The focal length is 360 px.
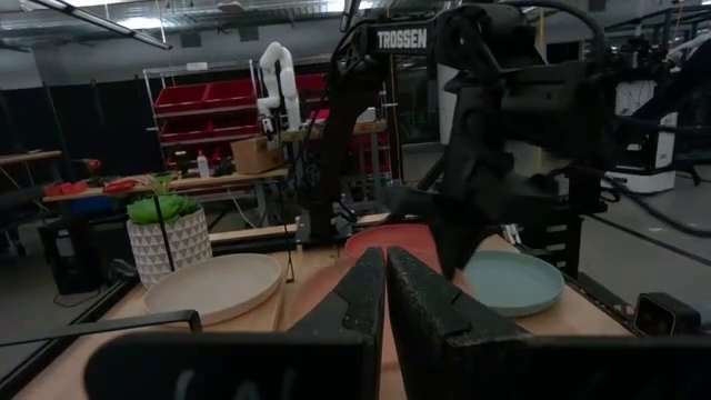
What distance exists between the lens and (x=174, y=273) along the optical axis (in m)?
0.59

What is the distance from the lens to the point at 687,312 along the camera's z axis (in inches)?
14.47

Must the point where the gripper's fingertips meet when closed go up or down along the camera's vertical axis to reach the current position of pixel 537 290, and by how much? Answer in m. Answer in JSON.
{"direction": "down", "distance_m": 0.114}

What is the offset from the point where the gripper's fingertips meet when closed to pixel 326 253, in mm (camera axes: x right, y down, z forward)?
(-78, 87, 651)

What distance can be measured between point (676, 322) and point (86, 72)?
18.291 feet

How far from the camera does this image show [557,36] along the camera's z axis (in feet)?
13.87

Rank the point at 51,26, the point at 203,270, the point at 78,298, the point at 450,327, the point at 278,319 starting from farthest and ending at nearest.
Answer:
the point at 51,26, the point at 78,298, the point at 203,270, the point at 278,319, the point at 450,327

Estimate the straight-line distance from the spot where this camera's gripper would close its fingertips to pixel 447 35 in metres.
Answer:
0.29

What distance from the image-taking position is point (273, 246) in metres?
0.81

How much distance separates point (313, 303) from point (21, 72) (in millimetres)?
5583

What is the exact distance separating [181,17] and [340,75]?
469.9 cm

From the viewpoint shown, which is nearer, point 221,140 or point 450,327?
point 450,327

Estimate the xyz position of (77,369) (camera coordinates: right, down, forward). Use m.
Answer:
(-0.358, 0.211, 0.453)

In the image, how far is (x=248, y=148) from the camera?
2.62m

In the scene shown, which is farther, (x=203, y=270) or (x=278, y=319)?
(x=203, y=270)

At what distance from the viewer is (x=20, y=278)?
9.716 feet

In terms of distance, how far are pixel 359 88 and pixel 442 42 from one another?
197 mm

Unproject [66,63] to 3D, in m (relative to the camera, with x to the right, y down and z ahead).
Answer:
(-3.492, -1.670, 4.253)

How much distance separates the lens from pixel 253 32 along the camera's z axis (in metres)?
4.43

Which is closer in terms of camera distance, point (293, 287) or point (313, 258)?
point (293, 287)

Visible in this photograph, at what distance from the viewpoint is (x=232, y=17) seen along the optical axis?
4319 mm

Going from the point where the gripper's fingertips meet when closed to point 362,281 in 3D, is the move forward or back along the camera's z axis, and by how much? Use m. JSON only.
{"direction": "back", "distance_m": 0.030}

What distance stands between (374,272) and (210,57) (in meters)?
5.03

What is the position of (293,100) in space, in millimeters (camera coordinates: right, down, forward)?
(-480, -768, 2683)

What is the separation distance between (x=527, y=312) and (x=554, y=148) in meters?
0.28

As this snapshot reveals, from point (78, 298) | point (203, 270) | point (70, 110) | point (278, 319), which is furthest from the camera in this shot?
point (70, 110)

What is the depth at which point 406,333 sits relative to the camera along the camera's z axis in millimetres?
84
